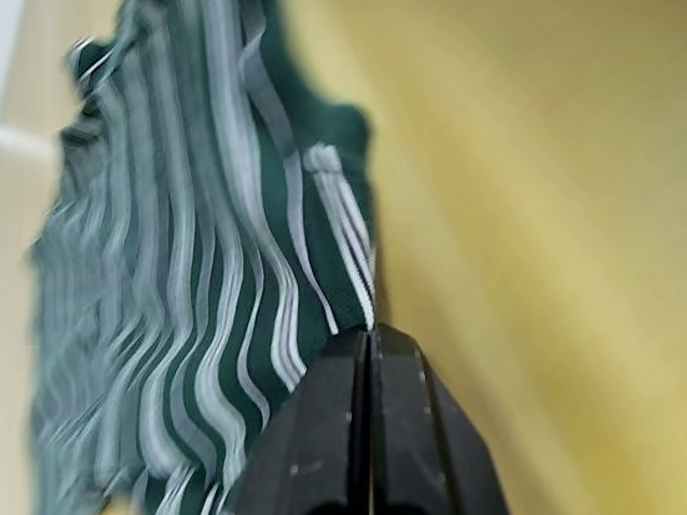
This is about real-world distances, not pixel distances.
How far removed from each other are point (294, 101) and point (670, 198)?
0.105 m

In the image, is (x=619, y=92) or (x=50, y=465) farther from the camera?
(x=50, y=465)

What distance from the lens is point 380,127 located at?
114mm

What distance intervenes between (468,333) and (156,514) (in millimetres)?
155

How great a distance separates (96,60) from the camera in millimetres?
273

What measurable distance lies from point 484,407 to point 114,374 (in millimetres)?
197

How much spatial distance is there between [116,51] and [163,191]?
12.4 cm

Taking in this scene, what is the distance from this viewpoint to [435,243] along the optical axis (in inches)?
3.83

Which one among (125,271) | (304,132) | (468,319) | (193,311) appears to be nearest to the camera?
(468,319)

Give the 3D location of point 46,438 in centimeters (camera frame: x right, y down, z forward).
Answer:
(-21.6, 13.2, 27.3)

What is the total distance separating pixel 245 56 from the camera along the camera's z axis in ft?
0.507

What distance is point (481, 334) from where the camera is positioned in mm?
86

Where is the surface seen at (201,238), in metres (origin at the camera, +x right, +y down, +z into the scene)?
(-0.060, -0.007, 0.163)

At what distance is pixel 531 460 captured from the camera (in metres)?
0.075

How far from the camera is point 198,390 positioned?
14.1 centimetres

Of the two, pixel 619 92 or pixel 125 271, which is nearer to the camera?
pixel 619 92

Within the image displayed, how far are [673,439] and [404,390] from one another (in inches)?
1.85

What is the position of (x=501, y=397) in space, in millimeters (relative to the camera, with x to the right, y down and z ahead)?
(36, 32, 82)

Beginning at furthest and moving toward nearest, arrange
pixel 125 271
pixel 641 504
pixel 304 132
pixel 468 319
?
pixel 125 271 → pixel 304 132 → pixel 468 319 → pixel 641 504

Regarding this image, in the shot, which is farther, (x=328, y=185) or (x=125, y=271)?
(x=125, y=271)

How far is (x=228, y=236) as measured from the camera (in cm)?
14.7

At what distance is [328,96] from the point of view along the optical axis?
4.73 inches
